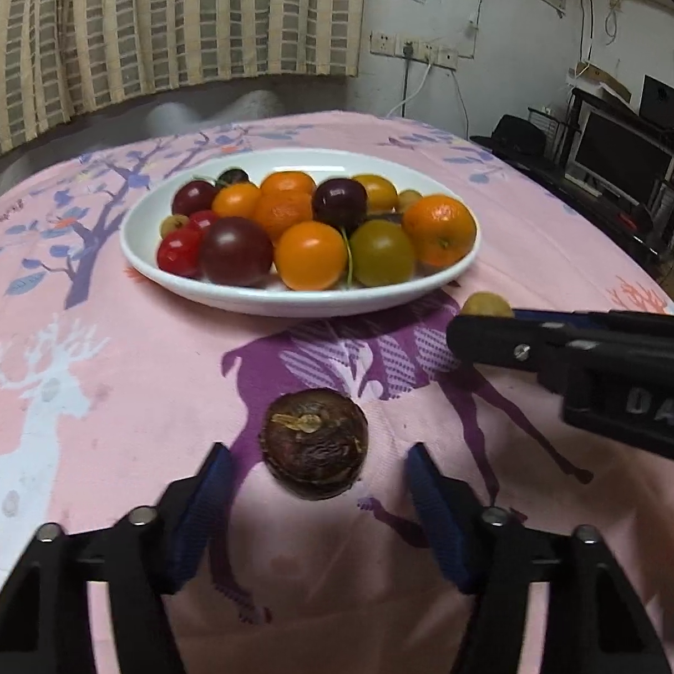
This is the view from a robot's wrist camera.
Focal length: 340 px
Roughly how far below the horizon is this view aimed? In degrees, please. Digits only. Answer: 46
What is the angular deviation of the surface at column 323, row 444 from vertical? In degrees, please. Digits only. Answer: 88
